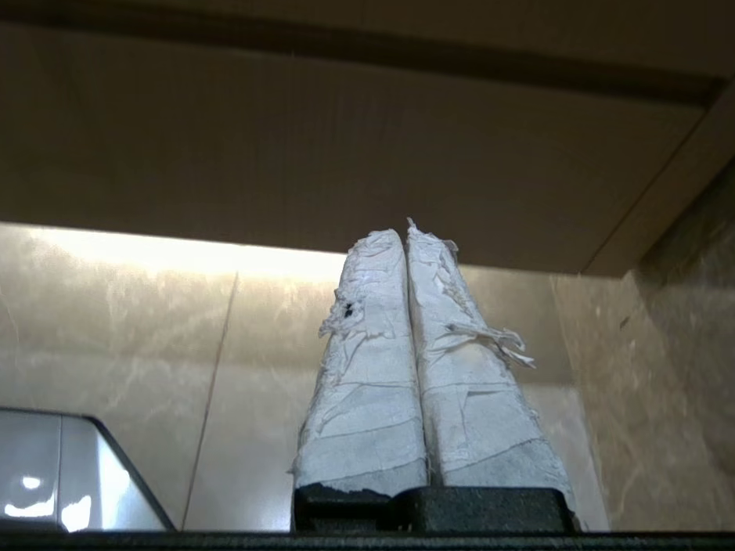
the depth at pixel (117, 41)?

Close to 42.3 centimetres.

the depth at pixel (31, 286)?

Close to 81.8 centimetres.

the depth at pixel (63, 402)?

Close to 72.0 centimetres.

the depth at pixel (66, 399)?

Close to 71.9 centimetres.

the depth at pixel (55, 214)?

Close to 57.7 centimetres.

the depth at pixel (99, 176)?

Close to 53.4 centimetres.

